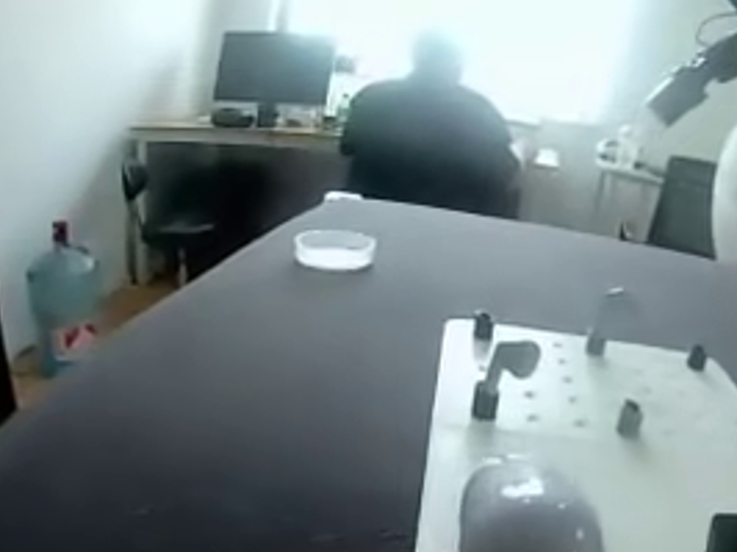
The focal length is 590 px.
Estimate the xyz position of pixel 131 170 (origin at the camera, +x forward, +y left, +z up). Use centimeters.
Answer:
(194.8, 85.5, 39.6)

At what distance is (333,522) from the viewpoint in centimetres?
16.6

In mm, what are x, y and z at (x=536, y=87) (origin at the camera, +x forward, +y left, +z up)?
(2668, -762, 942)

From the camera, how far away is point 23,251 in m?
1.85

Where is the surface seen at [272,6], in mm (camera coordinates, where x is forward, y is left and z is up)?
(2858, 570, 1428)

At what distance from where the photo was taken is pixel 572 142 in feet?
8.43

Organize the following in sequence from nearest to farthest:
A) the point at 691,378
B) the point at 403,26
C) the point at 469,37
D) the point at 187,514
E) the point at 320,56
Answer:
1. the point at 187,514
2. the point at 691,378
3. the point at 469,37
4. the point at 320,56
5. the point at 403,26

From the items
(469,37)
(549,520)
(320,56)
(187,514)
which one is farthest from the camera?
(320,56)

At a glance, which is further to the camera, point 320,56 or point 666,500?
point 320,56

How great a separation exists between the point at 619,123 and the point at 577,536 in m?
2.87

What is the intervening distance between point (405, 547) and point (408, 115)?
161.9 cm

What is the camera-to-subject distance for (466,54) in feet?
5.76

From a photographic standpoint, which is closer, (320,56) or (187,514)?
(187,514)

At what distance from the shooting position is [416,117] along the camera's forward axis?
65.66 inches

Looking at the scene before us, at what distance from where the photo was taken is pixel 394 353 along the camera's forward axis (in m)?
0.29

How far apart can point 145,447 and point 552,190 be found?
8.649 feet

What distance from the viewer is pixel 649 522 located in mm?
157

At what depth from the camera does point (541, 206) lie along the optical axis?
8.688 ft

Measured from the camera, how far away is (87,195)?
2178 mm

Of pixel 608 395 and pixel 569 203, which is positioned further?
pixel 569 203

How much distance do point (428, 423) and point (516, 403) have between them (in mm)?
39

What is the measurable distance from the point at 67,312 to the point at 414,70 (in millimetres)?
1290

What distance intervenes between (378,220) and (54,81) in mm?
1849
